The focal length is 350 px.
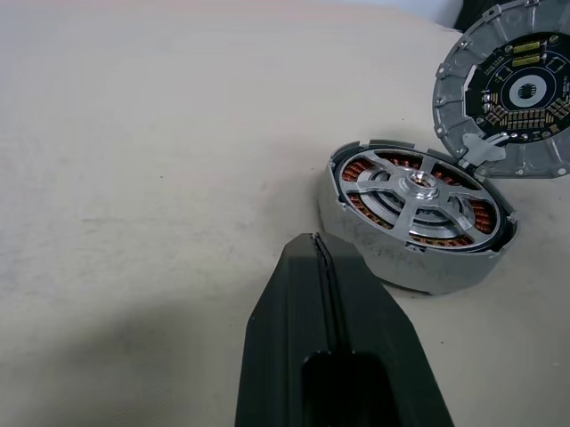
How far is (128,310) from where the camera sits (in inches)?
5.09

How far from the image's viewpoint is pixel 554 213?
0.230 m

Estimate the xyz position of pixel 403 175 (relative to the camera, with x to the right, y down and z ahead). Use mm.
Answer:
(62, -22, 181)

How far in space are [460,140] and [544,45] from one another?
5.3cm

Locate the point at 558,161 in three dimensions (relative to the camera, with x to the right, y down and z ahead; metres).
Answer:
(0.128, -0.026, 0.161)

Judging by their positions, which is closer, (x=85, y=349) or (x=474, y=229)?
(x=85, y=349)

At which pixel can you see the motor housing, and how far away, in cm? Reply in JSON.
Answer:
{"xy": [419, 233], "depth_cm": 15.2}

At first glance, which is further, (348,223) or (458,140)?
(458,140)

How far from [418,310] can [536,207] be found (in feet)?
0.484

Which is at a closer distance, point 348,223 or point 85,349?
point 85,349

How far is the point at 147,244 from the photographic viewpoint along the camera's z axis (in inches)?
6.19

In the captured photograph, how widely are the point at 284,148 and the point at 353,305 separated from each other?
18.5 cm

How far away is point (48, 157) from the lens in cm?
19.7

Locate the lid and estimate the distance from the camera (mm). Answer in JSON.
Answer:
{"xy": [512, 102], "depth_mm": 168}

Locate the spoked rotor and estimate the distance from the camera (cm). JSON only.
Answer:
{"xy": [419, 191], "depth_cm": 17.0}

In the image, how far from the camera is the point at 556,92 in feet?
0.516

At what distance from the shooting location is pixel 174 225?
0.168m

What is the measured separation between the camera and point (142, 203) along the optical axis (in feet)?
0.583

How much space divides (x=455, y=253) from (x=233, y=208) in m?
0.106

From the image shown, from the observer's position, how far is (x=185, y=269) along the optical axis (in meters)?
0.149
